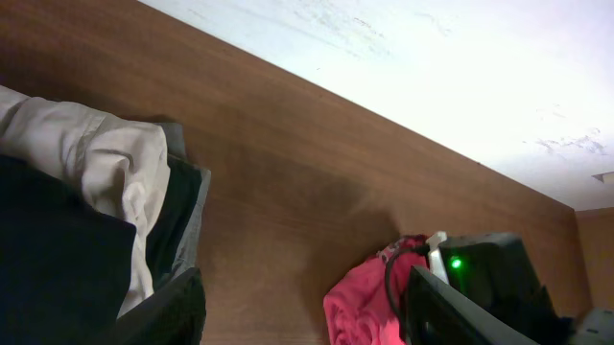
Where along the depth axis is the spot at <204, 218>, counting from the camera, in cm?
About 38.1 centimetres from the camera.
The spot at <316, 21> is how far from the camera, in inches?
Approximately 16.2 inches.
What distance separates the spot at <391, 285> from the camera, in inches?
It's about 14.6 inches away.
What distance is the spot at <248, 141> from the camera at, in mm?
It's 439 millimetres away.
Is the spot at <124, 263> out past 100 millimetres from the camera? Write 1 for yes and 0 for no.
1
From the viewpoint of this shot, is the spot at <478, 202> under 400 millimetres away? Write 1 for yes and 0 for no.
0
